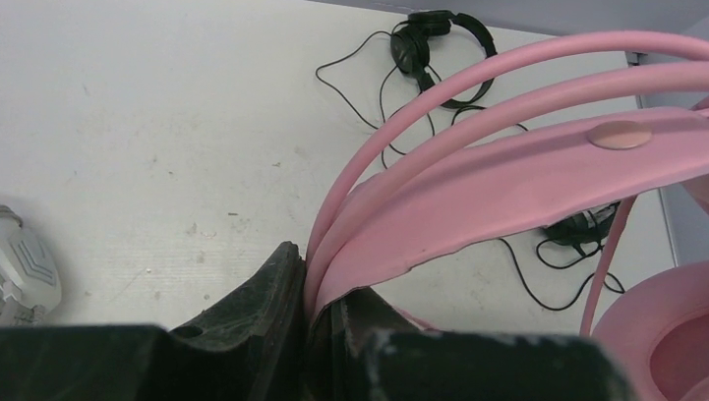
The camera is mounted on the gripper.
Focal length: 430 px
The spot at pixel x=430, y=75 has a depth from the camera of 26 inches.
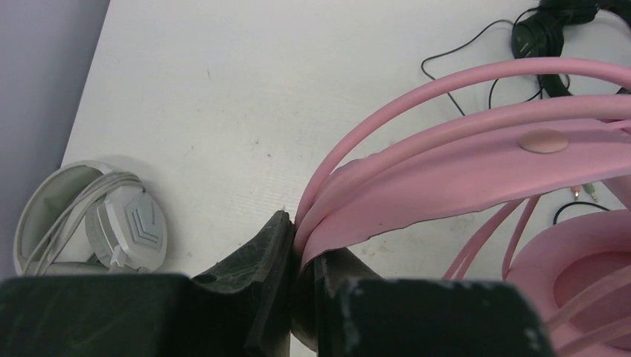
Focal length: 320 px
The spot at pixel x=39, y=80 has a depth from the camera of 18 inches.
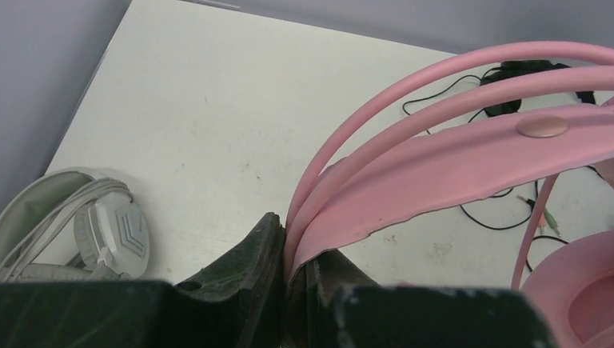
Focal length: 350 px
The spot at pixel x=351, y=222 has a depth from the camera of 4 inches.
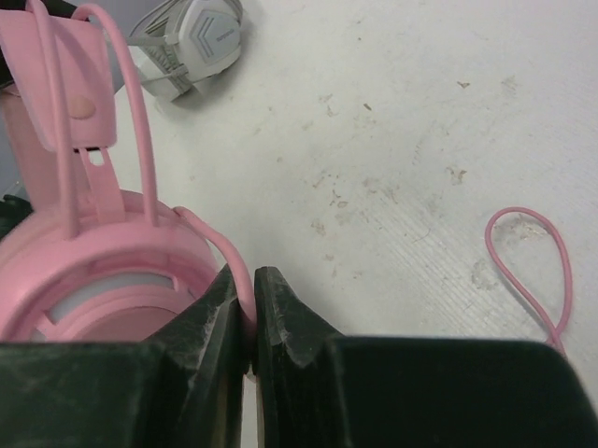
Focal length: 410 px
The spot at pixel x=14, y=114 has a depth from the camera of 9 inches.
